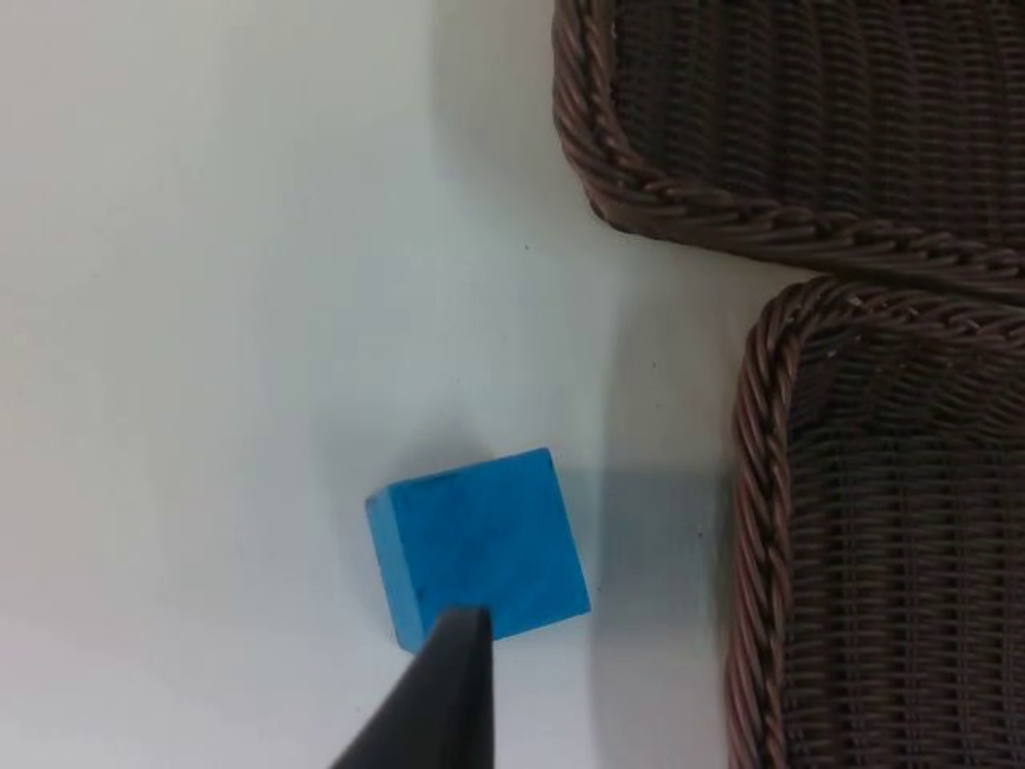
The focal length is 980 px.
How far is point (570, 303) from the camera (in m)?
0.352
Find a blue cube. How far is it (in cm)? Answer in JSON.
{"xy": [474, 535], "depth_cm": 27.5}
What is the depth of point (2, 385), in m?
0.291
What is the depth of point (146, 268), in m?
0.310
